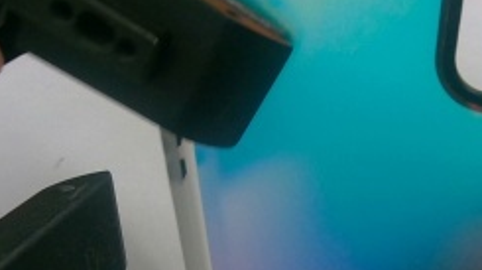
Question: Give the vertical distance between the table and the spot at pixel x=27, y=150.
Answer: 0.0 inches.

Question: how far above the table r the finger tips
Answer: 4.1 inches.

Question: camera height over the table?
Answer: 7.9 inches.

